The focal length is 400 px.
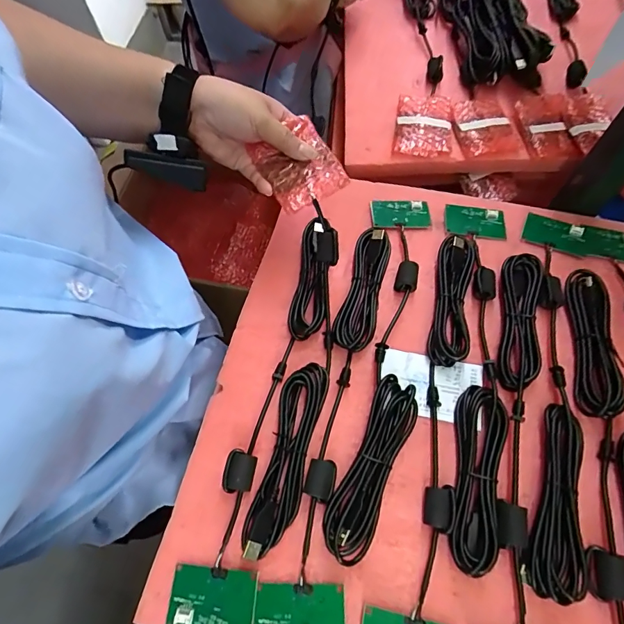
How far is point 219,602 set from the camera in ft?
1.032

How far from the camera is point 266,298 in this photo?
0.438 m

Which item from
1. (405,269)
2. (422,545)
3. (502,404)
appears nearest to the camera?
(422,545)

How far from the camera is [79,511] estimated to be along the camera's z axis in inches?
12.13

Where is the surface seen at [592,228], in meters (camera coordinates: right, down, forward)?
(0.328, -0.098, 0.469)

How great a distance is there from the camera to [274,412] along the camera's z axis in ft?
1.229

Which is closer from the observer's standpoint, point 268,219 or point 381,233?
point 381,233

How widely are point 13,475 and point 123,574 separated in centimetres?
111.4

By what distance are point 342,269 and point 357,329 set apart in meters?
0.079

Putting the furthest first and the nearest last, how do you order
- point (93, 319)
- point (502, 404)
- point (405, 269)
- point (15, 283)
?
point (405, 269), point (502, 404), point (93, 319), point (15, 283)

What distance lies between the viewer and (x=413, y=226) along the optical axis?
47.1 cm

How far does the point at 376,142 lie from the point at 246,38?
0.913 ft

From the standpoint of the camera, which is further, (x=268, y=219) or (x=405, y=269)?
(x=268, y=219)

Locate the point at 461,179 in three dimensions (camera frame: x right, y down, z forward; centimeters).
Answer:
(21.1, -18.7, 56.5)

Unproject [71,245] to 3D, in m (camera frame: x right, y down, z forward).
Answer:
(-0.118, -0.033, 0.197)

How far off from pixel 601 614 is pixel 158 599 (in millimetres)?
340

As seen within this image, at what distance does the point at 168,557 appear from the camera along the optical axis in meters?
0.333

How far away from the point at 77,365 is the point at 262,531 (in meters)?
0.219

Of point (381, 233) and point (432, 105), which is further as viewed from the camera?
point (432, 105)

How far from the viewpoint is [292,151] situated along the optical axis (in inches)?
15.02

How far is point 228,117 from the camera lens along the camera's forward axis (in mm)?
355

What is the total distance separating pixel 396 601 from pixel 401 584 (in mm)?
12

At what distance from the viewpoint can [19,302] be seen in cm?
17.2
